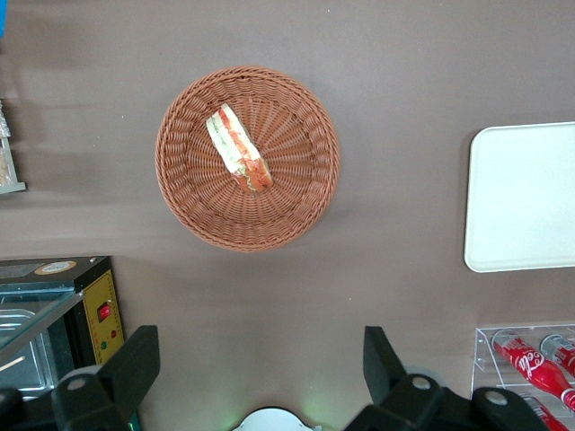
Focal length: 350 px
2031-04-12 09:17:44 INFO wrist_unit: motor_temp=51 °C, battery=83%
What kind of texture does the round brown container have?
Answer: Woven wicker
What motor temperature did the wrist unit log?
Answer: 51 °C
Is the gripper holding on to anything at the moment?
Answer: No, nothing
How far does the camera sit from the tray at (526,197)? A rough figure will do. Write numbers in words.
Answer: sixty-three centimetres
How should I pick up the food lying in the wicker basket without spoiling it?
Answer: Grip it gently around the middle so the soft filling isn't squashed.
